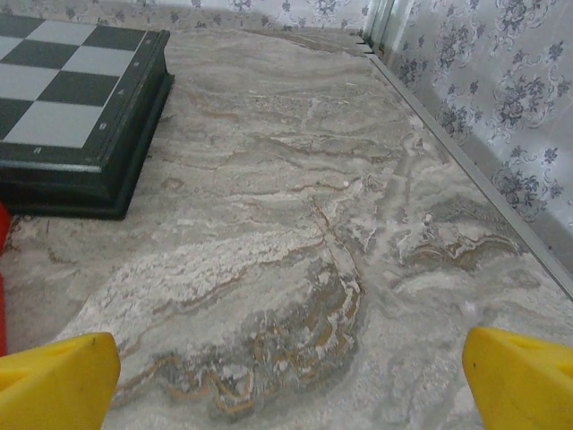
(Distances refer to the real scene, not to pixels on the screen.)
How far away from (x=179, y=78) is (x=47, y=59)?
11.0cm

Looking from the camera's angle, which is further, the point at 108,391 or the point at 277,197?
the point at 277,197

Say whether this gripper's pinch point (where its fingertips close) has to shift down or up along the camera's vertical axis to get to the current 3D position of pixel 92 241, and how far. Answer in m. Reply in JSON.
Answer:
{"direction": "up", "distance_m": 0.021}

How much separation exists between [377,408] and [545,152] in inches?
11.07

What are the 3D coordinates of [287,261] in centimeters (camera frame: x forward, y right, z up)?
(20.8, 0.0, -2.7)

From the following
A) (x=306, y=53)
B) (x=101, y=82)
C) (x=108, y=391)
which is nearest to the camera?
(x=108, y=391)

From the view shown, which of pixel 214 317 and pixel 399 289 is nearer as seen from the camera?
pixel 214 317

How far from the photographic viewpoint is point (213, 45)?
0.387m

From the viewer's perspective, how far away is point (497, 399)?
0.081m

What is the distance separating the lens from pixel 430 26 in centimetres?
43.3

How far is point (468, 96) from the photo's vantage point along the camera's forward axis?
0.387 m

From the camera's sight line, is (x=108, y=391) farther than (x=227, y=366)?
No

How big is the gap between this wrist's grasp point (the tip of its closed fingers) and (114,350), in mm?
48

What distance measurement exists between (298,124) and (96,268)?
7.66 inches

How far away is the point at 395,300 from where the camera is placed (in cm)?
19.9

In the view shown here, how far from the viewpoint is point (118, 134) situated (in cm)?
20.1

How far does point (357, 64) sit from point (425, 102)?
11.4 centimetres

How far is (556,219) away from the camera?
30.5 centimetres

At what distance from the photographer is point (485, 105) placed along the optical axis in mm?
366

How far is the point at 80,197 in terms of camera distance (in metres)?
0.200

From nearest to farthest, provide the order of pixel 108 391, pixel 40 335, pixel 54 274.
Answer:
pixel 108 391
pixel 40 335
pixel 54 274

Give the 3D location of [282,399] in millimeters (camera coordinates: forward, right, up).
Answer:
(157, -2, -83)

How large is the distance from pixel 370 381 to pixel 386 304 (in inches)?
1.77

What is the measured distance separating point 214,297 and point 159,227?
59 millimetres

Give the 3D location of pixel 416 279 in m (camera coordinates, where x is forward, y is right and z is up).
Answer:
(0.211, 0.078, -0.039)

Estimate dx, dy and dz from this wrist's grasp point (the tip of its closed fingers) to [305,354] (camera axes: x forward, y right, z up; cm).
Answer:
(7.9, 0.8, -3.3)

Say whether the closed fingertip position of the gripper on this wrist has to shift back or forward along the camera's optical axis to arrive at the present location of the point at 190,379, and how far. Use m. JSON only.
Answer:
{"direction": "forward", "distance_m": 0.065}
